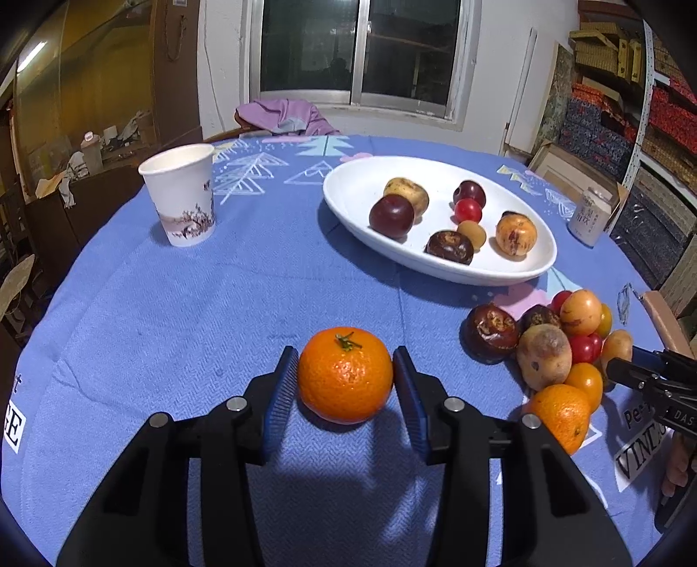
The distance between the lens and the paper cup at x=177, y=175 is 17.0 cm.
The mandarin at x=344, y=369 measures 4.1 cm across.
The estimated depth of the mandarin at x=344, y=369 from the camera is 10.3 cm.
